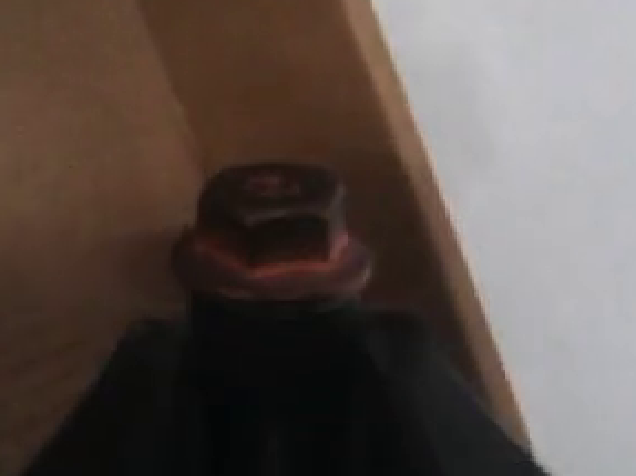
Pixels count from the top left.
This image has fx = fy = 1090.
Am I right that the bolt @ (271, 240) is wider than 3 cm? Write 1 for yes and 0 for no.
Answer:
0
